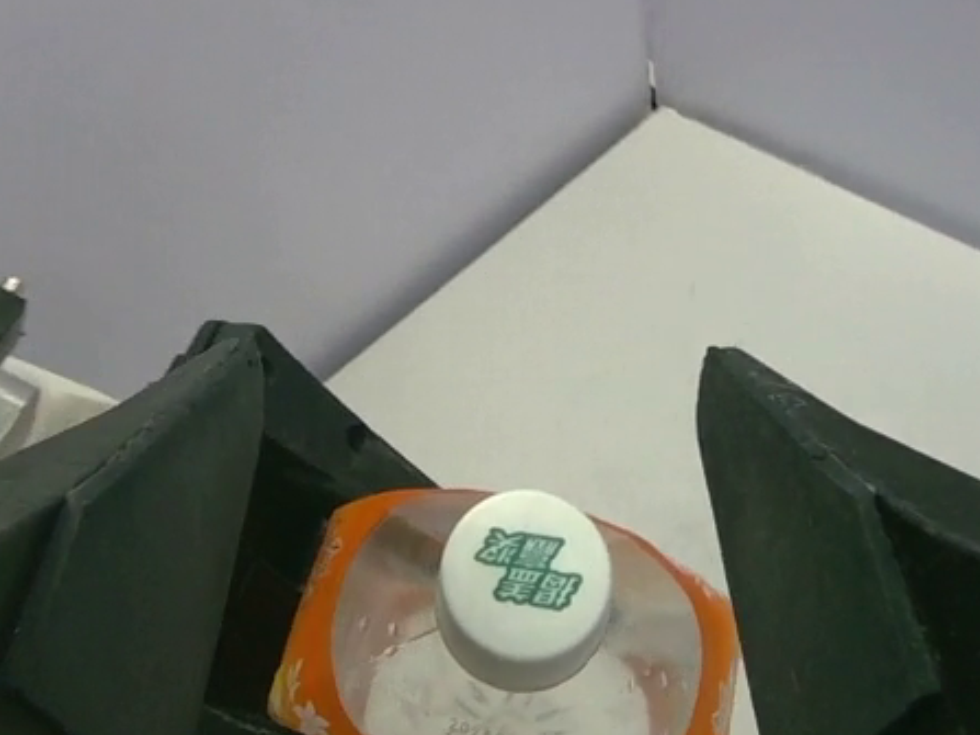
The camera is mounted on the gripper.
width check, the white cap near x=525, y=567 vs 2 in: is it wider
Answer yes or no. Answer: no
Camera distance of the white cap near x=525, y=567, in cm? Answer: 16.2
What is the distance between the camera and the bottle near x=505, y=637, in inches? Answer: 6.1
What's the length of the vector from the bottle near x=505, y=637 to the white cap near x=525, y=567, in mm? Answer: 12
